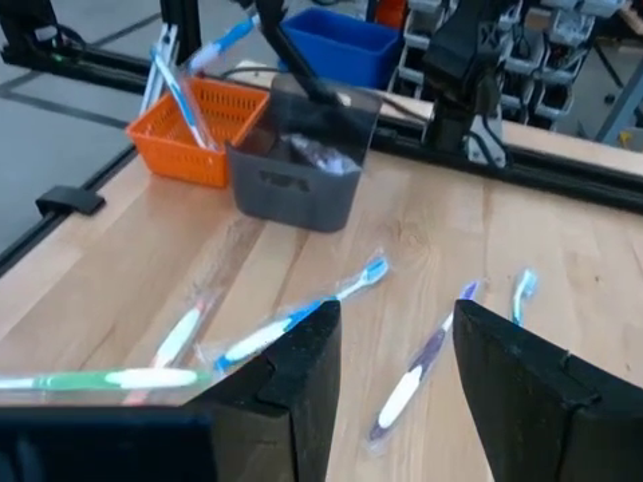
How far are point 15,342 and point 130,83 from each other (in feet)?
1.360

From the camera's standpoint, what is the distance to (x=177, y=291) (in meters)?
0.392

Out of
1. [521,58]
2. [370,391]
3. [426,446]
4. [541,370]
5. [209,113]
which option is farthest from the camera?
[521,58]

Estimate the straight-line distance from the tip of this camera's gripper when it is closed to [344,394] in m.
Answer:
0.246

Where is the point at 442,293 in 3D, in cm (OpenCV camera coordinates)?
(11.9, 5.2, 41.6)

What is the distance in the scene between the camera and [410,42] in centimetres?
200.2

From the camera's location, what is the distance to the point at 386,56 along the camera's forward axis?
191.8 cm

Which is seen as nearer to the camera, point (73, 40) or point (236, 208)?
point (236, 208)

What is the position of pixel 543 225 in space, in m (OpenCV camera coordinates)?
(0.270, -0.019, 0.507)

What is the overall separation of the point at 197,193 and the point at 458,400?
34.3 centimetres

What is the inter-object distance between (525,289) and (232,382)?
0.420 metres

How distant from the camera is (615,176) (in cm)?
57.0

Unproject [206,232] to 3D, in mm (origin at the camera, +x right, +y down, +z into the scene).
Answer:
(-115, -9, 450)

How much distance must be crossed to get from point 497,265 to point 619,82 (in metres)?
3.539

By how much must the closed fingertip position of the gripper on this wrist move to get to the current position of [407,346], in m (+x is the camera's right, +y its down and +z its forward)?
(0.056, 0.072, 0.261)

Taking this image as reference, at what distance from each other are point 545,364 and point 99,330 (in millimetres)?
363

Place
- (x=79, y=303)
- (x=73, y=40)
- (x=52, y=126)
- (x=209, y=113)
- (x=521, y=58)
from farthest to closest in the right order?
1. (x=52, y=126)
2. (x=521, y=58)
3. (x=73, y=40)
4. (x=209, y=113)
5. (x=79, y=303)

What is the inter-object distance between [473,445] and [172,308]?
265 mm

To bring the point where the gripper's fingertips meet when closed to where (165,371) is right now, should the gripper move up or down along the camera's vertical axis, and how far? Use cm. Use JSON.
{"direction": "down", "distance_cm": 7.5}

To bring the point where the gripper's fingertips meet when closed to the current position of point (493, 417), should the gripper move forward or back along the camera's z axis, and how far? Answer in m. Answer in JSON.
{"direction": "back", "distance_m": 0.028}

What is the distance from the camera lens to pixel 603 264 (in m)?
0.466

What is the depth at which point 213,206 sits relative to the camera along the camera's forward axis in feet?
1.571

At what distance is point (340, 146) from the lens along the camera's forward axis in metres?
0.579

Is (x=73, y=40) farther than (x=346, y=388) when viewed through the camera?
Yes

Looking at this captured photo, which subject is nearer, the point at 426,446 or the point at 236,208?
the point at 426,446

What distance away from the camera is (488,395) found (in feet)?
0.268

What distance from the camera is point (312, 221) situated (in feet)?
1.488
